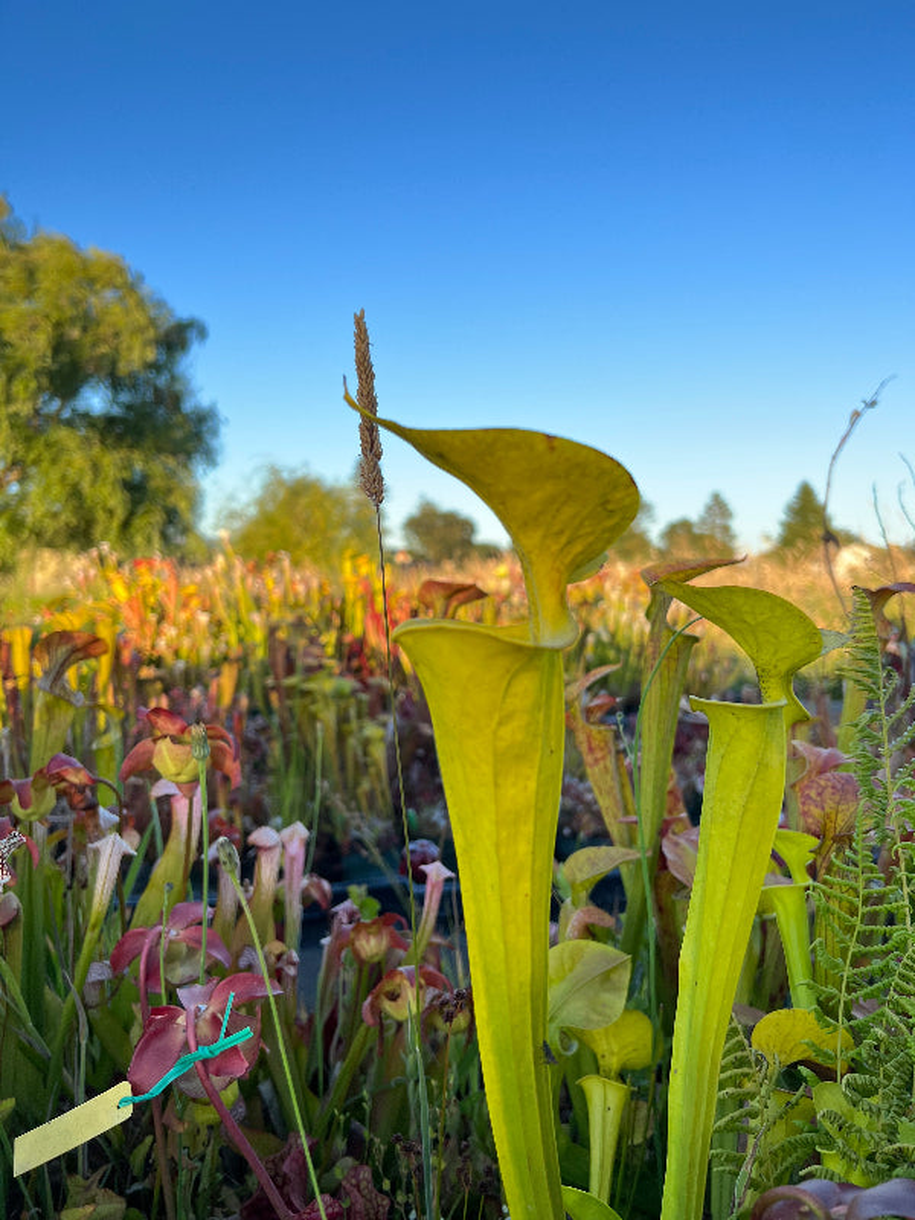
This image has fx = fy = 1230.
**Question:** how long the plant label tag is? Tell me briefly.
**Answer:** Probably 5 centimeters.

